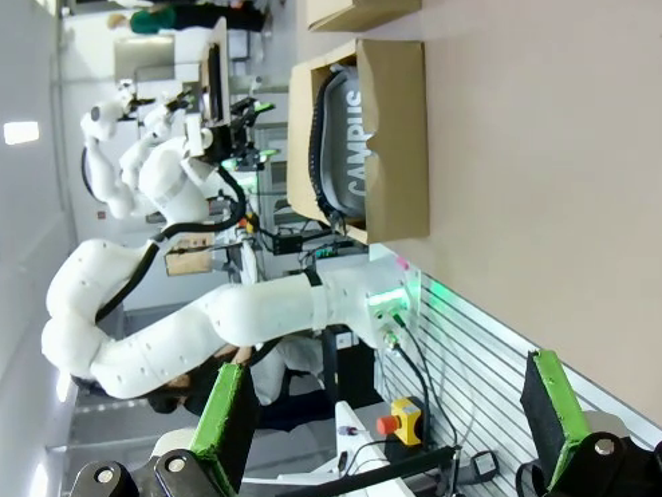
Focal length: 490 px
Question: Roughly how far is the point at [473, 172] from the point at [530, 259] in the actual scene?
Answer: 11.7 cm

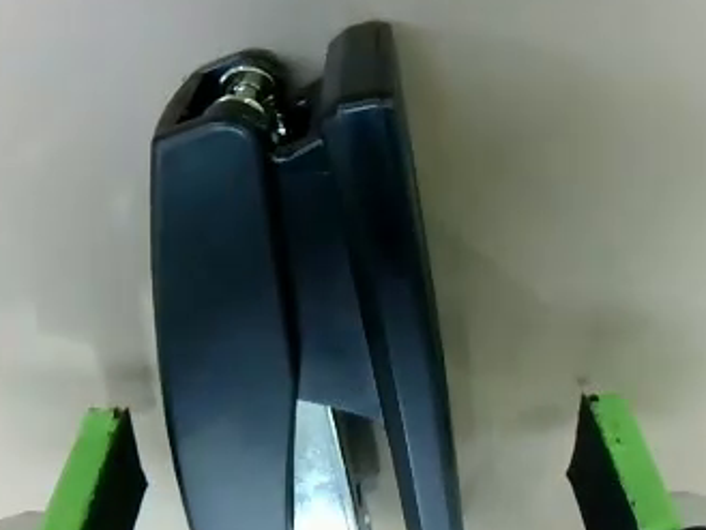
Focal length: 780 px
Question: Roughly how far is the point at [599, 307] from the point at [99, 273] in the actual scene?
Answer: 9.3 cm

